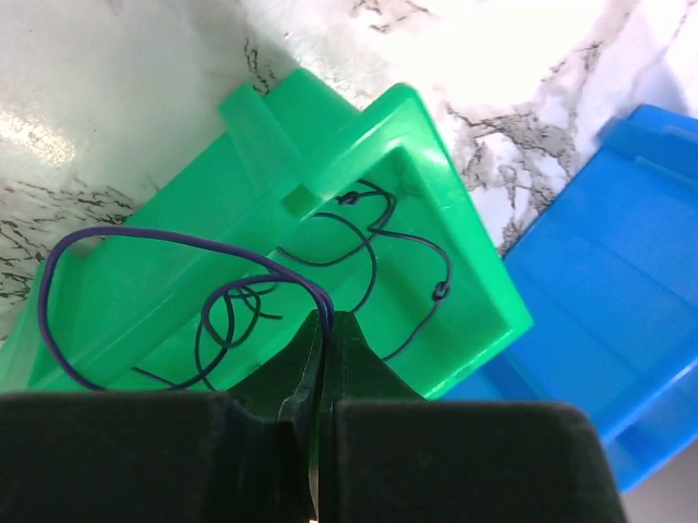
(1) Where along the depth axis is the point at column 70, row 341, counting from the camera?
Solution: Maybe 0.121 m.
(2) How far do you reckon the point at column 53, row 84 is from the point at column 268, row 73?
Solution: roughly 0.067 m
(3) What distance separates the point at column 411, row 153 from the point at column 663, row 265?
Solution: I get 0.169 m.
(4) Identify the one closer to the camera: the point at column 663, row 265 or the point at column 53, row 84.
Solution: The point at column 53, row 84 is closer.
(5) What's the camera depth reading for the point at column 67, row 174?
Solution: It's roughly 0.145 m from the lens.
